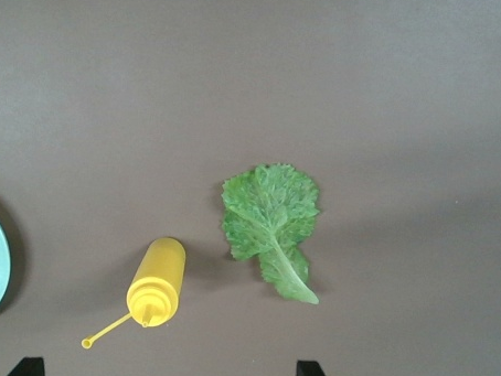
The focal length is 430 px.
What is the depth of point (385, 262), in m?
0.517
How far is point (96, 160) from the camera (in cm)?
50.2
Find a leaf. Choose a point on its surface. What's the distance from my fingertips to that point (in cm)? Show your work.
Where the fingertips would meet: at (174, 369), depth ≈ 16.4 cm
Leaf: at (269, 201), depth ≈ 49.0 cm
Forward = object depth − fingertip depth = 49.0 − 16.4 = 32.6 cm
Right of the fingertips ≈ 8.8 cm
Down from the fingertips ≈ -7.5 cm
Total distance = √(forward² + right² + down²) = √(32.6² + 8.8² + (-7.5)²) = 34.6 cm
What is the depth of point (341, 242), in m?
0.514
